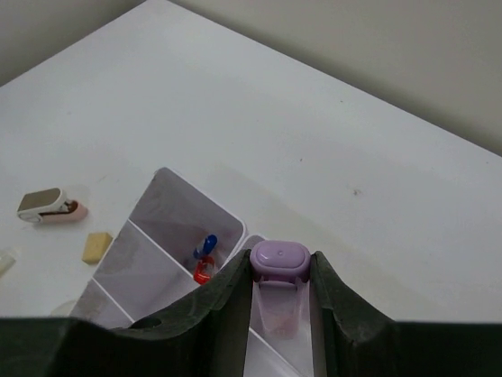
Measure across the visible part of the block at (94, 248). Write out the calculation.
Real size ≈ 3.7 cm
Edge pixels: (87, 263), (103, 232)
Size in pixels = √((103 − 87)² + (263 − 232)²) = 35 px
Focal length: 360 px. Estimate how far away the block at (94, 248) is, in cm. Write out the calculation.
Distance = focal length × real size / size in pixels = 360 × 3.7 / 35 = 38.1 cm
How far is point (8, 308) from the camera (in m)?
0.37
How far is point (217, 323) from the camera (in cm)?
7.9
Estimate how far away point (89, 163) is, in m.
0.46
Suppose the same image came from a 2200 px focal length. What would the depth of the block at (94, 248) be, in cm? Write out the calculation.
Distance = focal length × real size / size in pixels = 2200 × 3.7 / 35 = 232.6 cm
